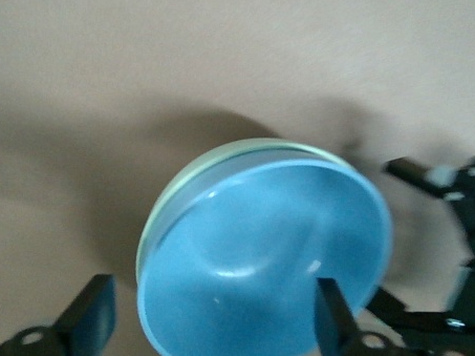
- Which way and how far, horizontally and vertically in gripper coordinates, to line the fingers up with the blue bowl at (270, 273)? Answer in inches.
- Go 1.1 in right and 0.8 in down.
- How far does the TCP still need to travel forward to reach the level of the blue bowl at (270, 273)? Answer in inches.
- Roughly 3.4 in.
